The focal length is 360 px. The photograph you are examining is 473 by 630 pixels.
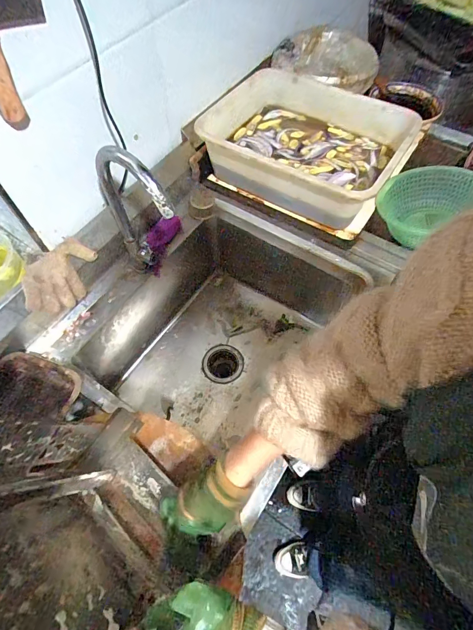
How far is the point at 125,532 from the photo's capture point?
548 mm

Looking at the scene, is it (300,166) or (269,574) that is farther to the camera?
(269,574)

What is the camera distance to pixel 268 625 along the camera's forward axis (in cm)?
36.2

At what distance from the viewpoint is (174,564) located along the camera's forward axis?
53.0cm

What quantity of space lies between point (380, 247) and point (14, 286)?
0.781m

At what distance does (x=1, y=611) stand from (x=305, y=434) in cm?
35.0

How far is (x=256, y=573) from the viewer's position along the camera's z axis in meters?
1.141

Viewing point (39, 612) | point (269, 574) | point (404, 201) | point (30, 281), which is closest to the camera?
point (39, 612)

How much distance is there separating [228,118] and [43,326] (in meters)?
0.660

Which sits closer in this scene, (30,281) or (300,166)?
(30,281)

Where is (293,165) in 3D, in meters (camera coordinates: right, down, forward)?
(0.140, -0.364, 0.876)

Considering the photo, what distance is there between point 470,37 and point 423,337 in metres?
1.573

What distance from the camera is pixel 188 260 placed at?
3.152 ft

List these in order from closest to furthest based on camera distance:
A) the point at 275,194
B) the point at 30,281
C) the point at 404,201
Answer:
the point at 30,281
the point at 275,194
the point at 404,201

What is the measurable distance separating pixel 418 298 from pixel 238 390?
2.298 feet

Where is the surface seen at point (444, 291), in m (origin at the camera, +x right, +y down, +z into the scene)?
(0.153, -0.018, 0.265)

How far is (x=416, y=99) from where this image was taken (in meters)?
1.047

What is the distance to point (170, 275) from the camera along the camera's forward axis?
94.4 cm

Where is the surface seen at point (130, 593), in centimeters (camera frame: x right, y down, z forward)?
(-13.8, 36.3, 46.9)

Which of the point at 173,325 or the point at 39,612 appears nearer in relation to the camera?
the point at 39,612

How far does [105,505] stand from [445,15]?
1.731 metres

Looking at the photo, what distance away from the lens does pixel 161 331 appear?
0.999m

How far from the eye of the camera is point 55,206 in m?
0.751
